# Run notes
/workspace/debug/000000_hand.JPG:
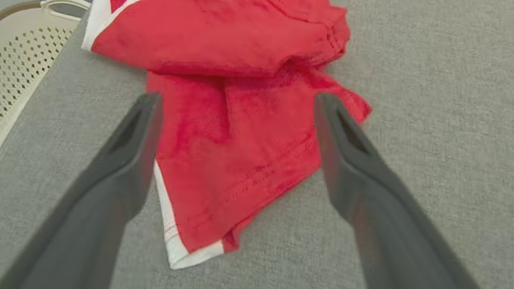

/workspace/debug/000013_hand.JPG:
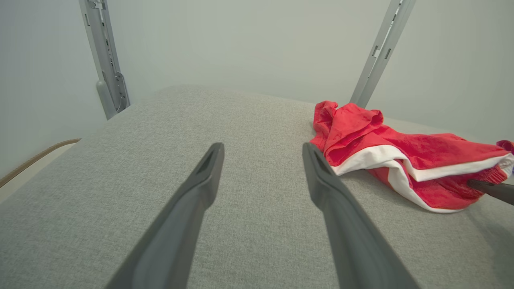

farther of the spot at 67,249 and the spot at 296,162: The spot at 296,162
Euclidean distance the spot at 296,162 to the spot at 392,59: 26 inches
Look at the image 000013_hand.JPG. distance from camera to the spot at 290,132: 14 inches
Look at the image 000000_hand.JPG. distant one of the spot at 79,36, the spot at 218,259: The spot at 79,36
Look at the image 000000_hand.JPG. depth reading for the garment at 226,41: 9 inches
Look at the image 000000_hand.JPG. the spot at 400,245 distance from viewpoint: 3 inches
